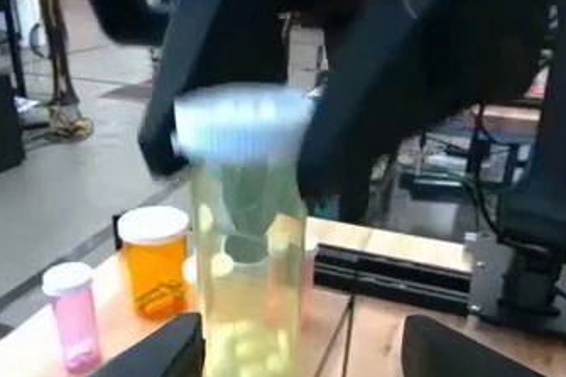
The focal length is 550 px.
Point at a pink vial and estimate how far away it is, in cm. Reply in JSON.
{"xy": [66, 278], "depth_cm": 30.7}
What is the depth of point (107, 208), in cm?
297.0
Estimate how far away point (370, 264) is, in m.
0.719
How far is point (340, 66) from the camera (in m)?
0.102
